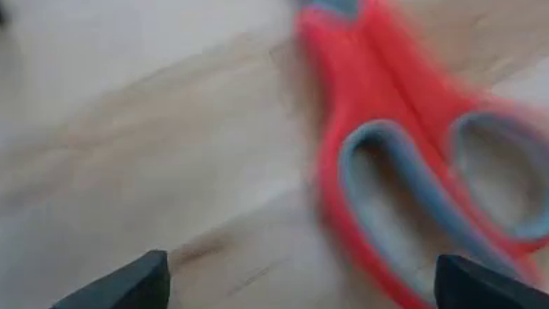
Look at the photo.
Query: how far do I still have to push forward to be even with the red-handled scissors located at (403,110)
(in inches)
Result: 1.0 inches
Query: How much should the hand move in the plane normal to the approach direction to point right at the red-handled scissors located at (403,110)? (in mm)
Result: right by 25 millimetres, up by 36 millimetres
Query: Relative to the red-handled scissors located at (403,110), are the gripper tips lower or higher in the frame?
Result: lower
